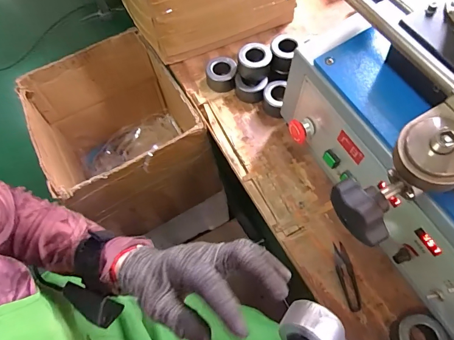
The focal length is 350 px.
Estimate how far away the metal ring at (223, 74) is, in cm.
67.4
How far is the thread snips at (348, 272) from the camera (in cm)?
51.2
